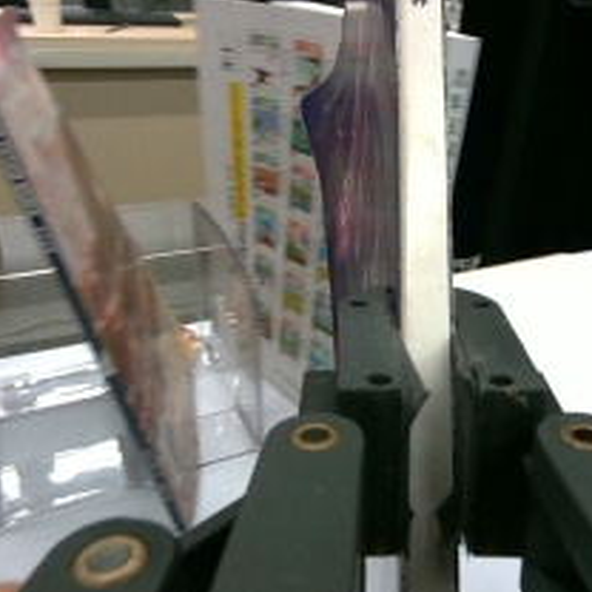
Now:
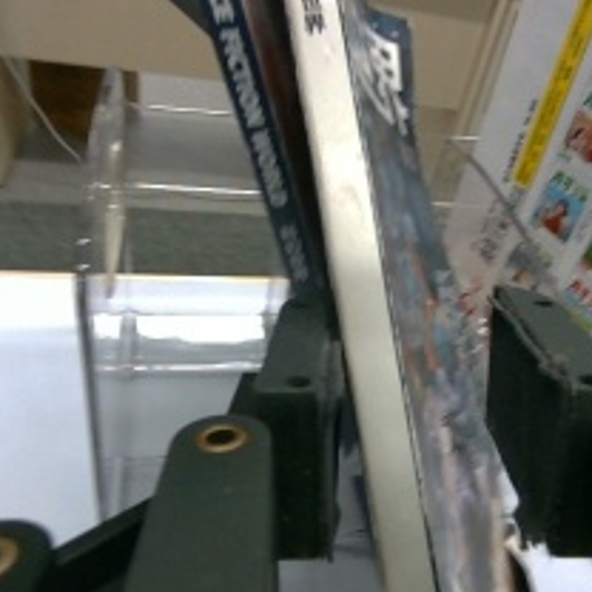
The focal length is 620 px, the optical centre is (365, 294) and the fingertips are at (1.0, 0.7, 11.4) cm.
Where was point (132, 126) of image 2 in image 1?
out of view
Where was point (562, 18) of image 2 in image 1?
[224, 113]
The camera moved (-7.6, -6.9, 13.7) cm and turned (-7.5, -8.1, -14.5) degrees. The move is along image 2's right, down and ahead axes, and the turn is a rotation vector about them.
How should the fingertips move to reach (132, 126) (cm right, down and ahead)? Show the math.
Match in image 1: out of view, so can't triangulate
Depth ≈ 26.7 cm
Right of the camera = (x − centre x) × depth / focal length = (132 − 365) × 26.7 / 620 = -10.0 cm
Down from the camera = (y − centre y) × depth / focal length = (126 − 294) × 26.7 / 620 = -7.2 cm
From the fingertips = (right, down, depth) − fingertips = (-10.0, -7.2, 26.7) − (1.0, 0.7, 11.4) = (-11.0, -7.9, 15.3) cm
Between the fingers? no
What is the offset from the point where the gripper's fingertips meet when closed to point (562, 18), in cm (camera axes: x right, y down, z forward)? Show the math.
Match in image 1: (224, 113)
Lens distortion: small
Corrected for the turn = (224, 113) rotated by (7.5, 8.1, 14.5) degrees = (370, 6)
Parallax in x = 370 − 562 = -192 px
Pixels from centre = 370 − 365 = 5 px
Depth = (focal length × move right − pixels from centre × move ahead) / parallax = (620 × (-7.6) − 5 × 13.7) / (-192) = (-4712 − 68.5) / (-192) = -4780.5 / (-192) = 24.9 cm
Right of the camera = (x − centre x) × depth / focal length = (562 − 365) × 24.9 / 620 = 7.9 cm
Down from the camera = (y − centre y) × depth / focal length = (18 − 294) × 24.9 / 620 = -11.1 cm
From the fingertips = (right, down, depth) − fingertips = (7.9, -11.1, 24.9) − (1.0, 0.7, 11.4) = (6.9, -11.8, 13.5) cm
Between the fingers? no
